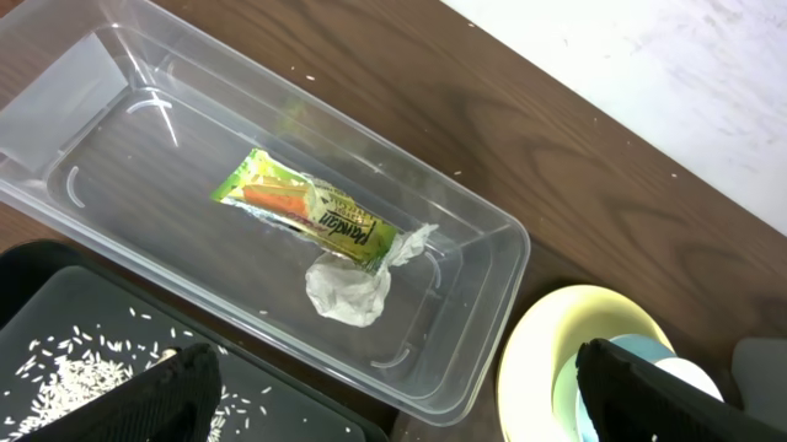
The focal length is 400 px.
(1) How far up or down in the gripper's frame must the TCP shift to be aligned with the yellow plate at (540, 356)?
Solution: You'd move 0.177 m down.
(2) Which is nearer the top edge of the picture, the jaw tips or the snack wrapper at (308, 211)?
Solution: The snack wrapper at (308, 211) is nearer the top of the picture than the jaw tips.
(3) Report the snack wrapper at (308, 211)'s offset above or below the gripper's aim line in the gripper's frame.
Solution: The gripper should go 0.052 m down.
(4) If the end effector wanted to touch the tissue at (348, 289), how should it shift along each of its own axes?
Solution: The hand-frame displacement from the fingertips to the tissue at (348, 289) is 0.034 m left, 0.098 m down and 0.167 m forward.
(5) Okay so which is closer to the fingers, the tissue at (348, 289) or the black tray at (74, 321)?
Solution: I'd say the tissue.
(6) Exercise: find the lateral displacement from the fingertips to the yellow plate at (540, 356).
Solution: About 0.122 m right, I think.
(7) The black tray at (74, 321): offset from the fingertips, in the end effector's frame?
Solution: Move 0.215 m left, 0.104 m down and 0.137 m forward.
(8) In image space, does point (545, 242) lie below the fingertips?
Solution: No.
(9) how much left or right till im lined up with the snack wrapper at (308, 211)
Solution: 0.065 m left, approximately.
